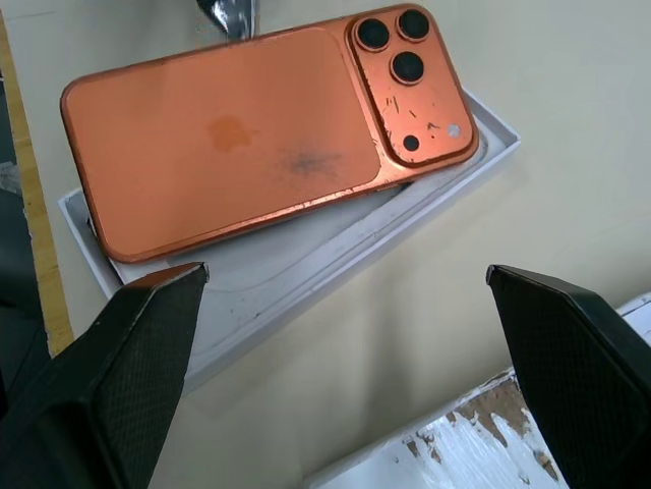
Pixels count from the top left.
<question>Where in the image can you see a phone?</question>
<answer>x=234, y=144</answer>
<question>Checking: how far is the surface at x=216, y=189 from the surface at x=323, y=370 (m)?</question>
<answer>~0.079 metres</answer>
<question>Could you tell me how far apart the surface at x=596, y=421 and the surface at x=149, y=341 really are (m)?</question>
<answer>~0.074 metres</answer>
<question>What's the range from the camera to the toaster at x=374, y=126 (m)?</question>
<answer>I don't see the toaster anywhere in the frame.</answer>
